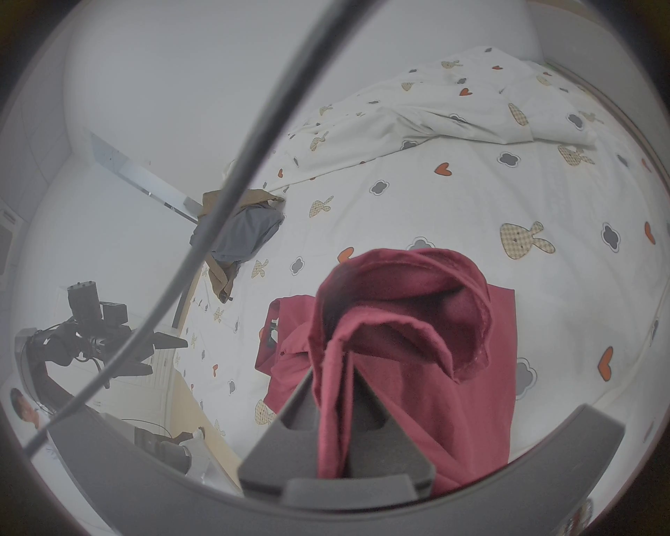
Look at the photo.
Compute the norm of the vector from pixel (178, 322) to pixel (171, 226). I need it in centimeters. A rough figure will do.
153 cm
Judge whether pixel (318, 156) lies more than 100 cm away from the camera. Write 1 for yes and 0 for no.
0
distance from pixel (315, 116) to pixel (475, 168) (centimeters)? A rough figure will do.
82 cm
